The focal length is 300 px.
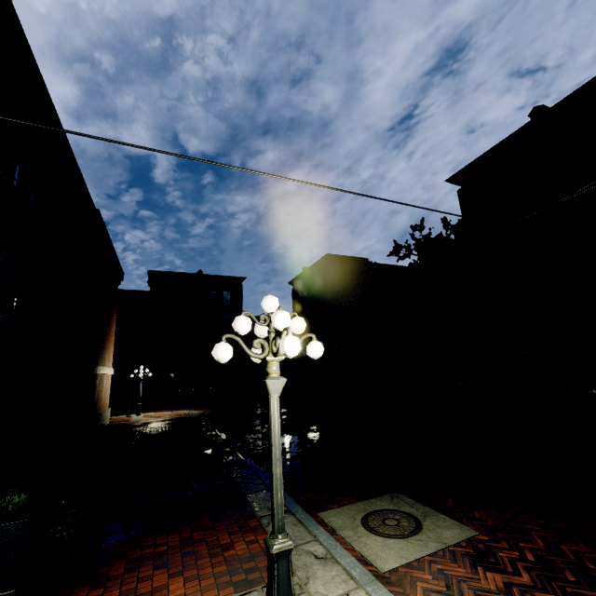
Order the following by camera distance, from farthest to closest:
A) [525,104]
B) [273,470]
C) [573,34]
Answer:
[525,104] > [573,34] > [273,470]

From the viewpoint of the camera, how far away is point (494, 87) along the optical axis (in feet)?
249

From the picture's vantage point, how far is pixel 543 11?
64.8m

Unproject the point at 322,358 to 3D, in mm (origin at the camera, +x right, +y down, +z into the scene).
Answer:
(2782, 6876, 33594)

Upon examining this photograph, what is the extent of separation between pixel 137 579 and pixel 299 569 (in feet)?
7.52

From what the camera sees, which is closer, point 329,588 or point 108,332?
point 329,588

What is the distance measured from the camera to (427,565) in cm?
430

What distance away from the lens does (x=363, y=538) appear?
502cm

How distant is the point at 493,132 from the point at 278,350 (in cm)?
10270

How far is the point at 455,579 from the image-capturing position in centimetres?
399

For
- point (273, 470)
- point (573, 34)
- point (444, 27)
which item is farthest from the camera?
point (444, 27)

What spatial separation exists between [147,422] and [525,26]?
344 feet

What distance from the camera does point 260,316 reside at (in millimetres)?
3918

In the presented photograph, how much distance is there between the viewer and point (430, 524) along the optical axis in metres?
5.33

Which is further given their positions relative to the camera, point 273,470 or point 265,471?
point 265,471

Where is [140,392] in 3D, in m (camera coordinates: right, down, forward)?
(-12.12, 7.26, 22.89)

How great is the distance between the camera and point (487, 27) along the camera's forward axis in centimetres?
7238

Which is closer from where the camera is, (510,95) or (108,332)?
(108,332)

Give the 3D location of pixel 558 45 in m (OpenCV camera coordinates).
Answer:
(56.83, -55.20, 65.06)

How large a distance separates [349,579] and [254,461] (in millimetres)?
6474

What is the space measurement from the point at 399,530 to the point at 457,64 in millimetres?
107964

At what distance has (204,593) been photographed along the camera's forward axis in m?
3.84

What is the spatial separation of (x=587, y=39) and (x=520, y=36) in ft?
43.5
